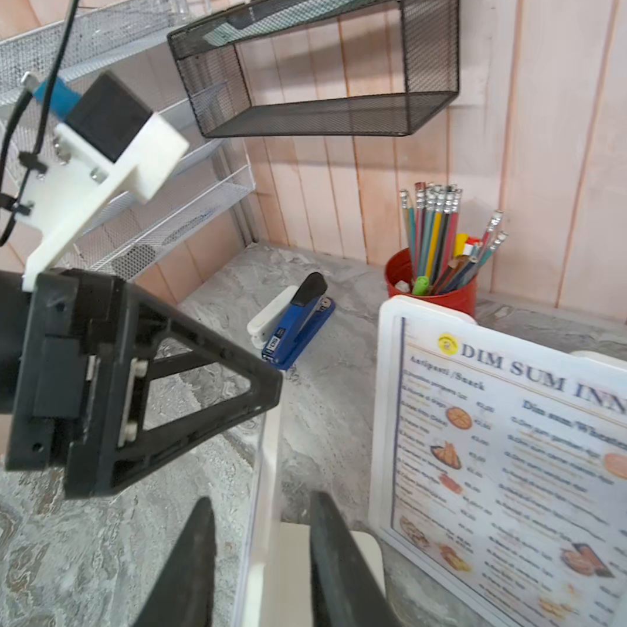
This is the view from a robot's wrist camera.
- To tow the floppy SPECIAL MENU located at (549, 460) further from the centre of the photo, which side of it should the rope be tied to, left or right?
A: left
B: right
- B
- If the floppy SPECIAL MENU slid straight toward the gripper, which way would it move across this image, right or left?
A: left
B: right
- A
